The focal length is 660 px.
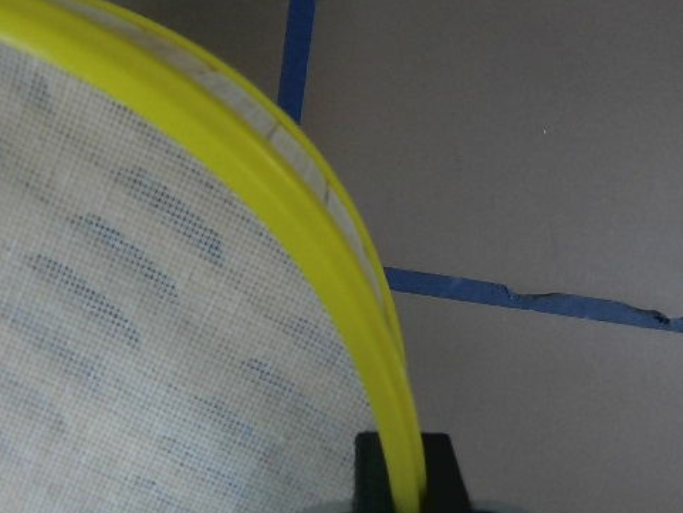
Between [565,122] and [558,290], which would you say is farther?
[558,290]

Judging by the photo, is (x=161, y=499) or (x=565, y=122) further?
(x=565, y=122)

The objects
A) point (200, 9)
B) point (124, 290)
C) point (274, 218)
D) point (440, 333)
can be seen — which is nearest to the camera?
point (274, 218)

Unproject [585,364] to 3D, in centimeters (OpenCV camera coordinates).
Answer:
(10.9, 4.8, 29.5)

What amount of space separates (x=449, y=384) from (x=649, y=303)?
9.4cm

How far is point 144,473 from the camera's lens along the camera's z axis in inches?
6.62

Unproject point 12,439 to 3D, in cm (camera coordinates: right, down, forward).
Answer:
(-8.2, 4.6, 16.8)

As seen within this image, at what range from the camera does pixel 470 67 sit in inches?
10.01

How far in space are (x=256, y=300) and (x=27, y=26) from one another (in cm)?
7.3

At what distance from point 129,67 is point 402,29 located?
0.167 metres

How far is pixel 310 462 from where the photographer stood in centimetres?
16.2

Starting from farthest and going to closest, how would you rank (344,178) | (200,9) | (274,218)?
1. (344,178)
2. (200,9)
3. (274,218)

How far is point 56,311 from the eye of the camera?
0.156m

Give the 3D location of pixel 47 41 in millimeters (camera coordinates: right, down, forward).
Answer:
(-46, -33, 102)

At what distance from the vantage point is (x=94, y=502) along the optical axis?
0.562 ft

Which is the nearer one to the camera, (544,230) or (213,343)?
(213,343)

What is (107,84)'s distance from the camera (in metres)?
0.103

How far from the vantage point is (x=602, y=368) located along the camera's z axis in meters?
0.296

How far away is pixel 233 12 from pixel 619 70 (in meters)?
0.151

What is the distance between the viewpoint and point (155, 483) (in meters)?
0.169

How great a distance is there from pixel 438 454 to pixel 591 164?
0.166 metres

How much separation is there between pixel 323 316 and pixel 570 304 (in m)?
0.172

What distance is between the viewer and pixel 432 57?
253 mm
